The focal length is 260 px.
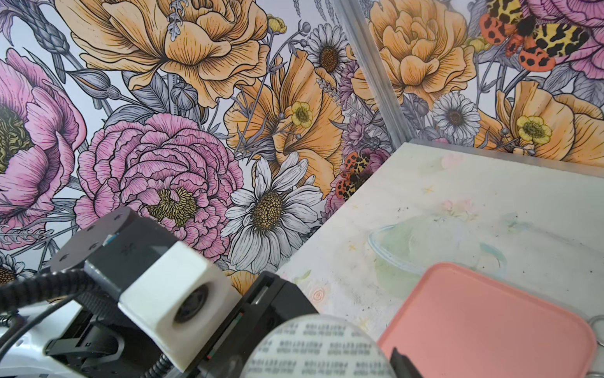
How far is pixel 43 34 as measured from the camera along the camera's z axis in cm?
50.3

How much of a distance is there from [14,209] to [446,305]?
2.650 feet

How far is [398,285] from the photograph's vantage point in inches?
18.80

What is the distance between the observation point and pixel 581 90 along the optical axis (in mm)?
395

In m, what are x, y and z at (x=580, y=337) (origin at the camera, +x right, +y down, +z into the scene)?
(0.341, 0.168, 0.280)

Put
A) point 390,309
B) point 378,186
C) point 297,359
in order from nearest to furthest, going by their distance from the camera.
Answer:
point 297,359
point 390,309
point 378,186

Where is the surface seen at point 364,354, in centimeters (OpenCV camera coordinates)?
(2.1, 5.1, 8.0)

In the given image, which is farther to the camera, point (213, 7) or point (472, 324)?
point (213, 7)

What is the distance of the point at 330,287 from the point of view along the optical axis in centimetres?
57.4

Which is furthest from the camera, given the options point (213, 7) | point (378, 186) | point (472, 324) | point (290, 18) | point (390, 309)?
point (378, 186)

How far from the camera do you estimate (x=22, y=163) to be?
526mm

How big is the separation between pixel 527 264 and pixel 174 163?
2.303 ft

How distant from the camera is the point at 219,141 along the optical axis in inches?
25.38

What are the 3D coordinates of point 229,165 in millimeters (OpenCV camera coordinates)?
(-177, -49, 666)

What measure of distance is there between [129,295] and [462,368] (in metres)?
0.41

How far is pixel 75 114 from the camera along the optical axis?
21.24 inches

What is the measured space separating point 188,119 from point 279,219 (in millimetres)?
319

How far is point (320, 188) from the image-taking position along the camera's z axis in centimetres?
77.7

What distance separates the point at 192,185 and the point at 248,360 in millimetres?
611

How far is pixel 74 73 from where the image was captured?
527 mm

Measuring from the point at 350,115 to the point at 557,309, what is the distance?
599mm

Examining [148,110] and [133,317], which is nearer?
[133,317]

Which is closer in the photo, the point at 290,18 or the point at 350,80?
the point at 290,18
